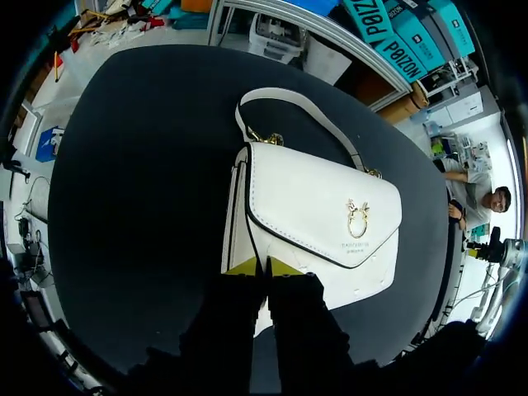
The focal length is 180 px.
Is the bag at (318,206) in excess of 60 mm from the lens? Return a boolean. true
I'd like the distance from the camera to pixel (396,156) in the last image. 280 mm
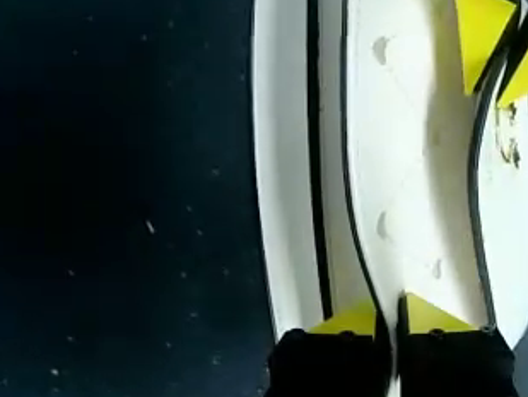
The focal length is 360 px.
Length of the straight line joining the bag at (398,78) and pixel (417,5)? 26 mm
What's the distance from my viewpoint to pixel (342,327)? 88 mm
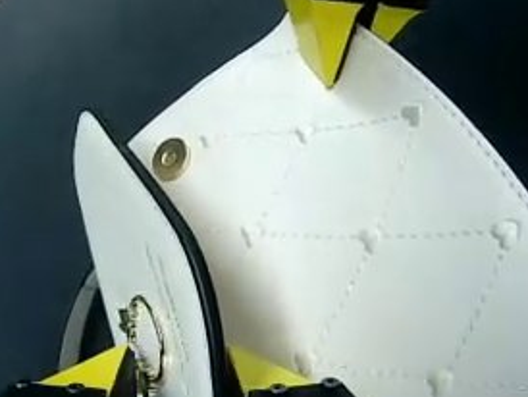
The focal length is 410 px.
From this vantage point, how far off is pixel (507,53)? 157 mm
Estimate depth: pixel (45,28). 359 mm
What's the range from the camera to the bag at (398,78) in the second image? 91 mm
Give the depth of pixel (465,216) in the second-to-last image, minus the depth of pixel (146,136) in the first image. -27 mm
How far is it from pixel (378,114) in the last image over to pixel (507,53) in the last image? 90 mm
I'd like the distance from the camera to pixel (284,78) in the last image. 161 mm
